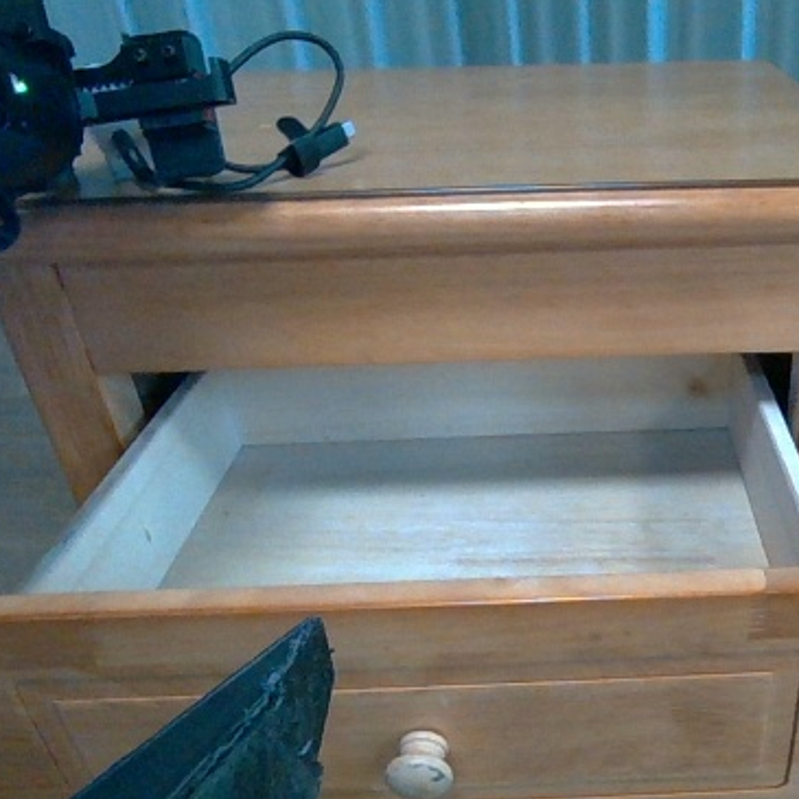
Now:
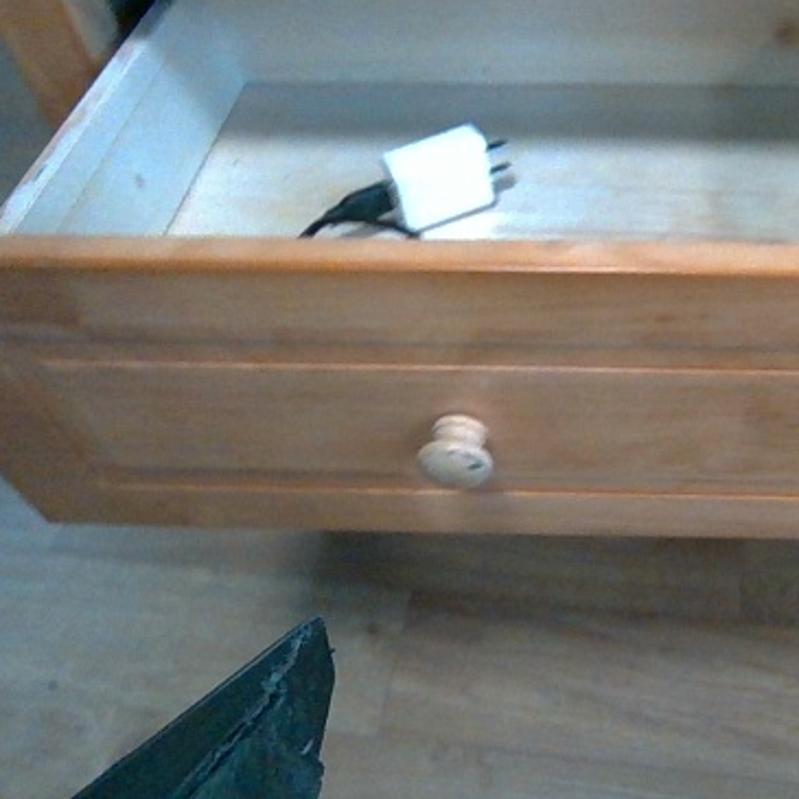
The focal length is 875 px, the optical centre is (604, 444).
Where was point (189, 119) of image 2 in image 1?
[193, 480]
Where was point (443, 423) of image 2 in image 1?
[409, 739]
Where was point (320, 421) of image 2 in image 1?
hidden
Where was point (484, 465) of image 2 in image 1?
[445, 776]
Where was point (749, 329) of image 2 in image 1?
[666, 641]
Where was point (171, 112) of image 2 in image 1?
[179, 476]
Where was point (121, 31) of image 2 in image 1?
[145, 414]
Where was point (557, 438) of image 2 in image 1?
[510, 748]
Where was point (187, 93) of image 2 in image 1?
[193, 459]
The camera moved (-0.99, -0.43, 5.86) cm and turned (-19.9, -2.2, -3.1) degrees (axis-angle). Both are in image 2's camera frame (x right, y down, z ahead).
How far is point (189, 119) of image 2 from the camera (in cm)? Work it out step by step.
In image 1: (193, 480)
Lens distortion: small
Corrected for the turn = (193, 480) rotated by (19.9, 2.2, 3.1) degrees = (221, 147)
Parallax in x = 221 - 189 = 32 px
Pixels from centre = 221 - 604 = -383 px
Depth = (focal length × move right - pixels from centre × move ahead) / parallax = (875 × (-0.99) - (-383) × 5.86) / 32 = (-866.25 - (-2244.38)) / 32 = 1378.13 / 32 = 43.1 cm
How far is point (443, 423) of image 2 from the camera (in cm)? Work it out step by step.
In image 1: (409, 739)
Lens distortion: small
Corrected for the turn = (409, 739) rotated by (19.9, 2.2, 3.1) degrees = (446, 414)
Parallax in y = 414 - 423 = -9 px, too small to triangulate
Estimated depth ≈ 29.6 cm
